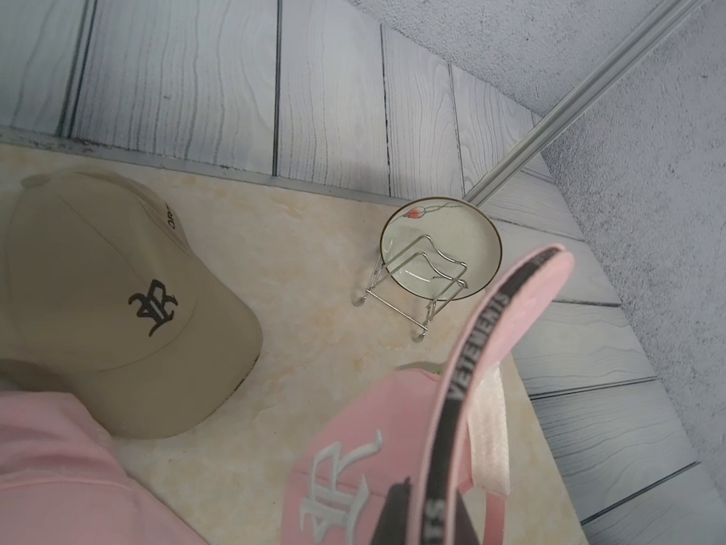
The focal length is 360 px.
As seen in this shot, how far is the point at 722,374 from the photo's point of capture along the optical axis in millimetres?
449

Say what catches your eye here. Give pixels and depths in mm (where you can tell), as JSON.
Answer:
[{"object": "brim", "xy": [492, 335]}, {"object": "beige cap", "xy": [82, 296], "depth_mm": 300}]

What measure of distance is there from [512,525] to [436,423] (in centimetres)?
56.8

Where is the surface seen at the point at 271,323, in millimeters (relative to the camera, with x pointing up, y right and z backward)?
(-61, -109, -458)

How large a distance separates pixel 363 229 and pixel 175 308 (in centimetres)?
32.7

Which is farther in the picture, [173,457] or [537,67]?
[537,67]

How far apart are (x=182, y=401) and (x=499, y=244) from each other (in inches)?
15.63

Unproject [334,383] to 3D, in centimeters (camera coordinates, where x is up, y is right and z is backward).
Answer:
(-13.5, -3.4, -46.0)

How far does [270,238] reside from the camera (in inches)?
20.24

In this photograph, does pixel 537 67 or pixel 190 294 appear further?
pixel 537 67

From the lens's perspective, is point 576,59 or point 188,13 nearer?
point 188,13

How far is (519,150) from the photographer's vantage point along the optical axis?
2.213ft

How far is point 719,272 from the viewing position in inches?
17.89

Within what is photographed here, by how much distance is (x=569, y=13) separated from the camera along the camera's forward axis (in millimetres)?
480

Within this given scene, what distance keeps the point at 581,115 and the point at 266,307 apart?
0.616 metres

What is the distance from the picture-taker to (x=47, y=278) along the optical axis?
0.286 metres

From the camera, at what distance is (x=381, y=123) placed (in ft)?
1.791

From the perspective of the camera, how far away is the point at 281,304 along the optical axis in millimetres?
475
